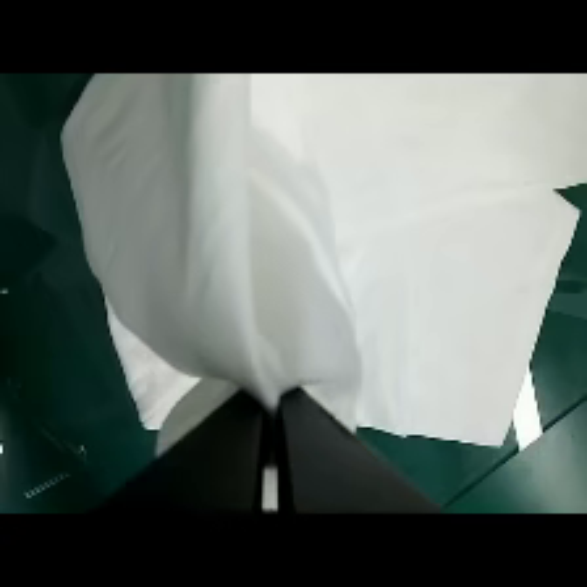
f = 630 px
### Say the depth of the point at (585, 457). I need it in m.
Around 0.496 m.

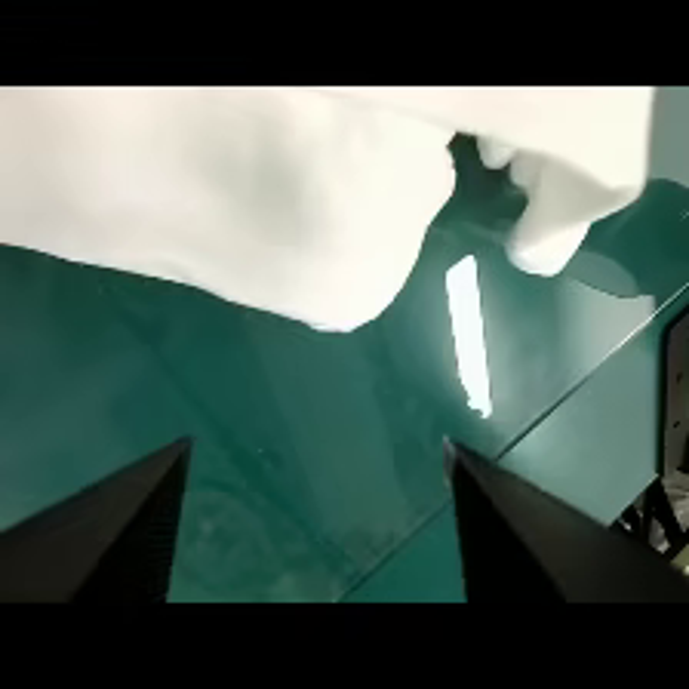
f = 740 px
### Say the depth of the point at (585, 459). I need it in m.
Around 0.489 m.

